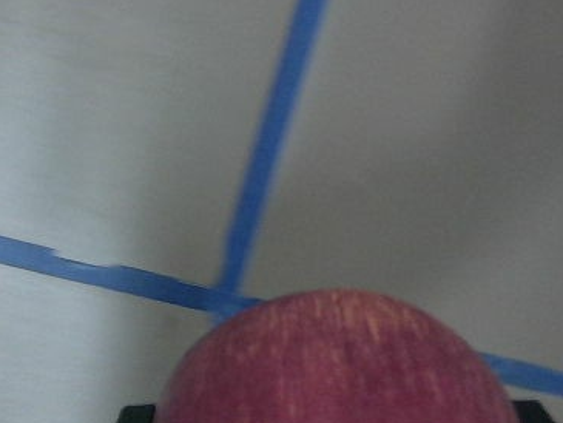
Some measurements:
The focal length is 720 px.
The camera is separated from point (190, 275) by 25.8 centimeters.
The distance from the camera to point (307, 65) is 24.0 centimeters.
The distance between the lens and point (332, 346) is 13.0 centimeters.
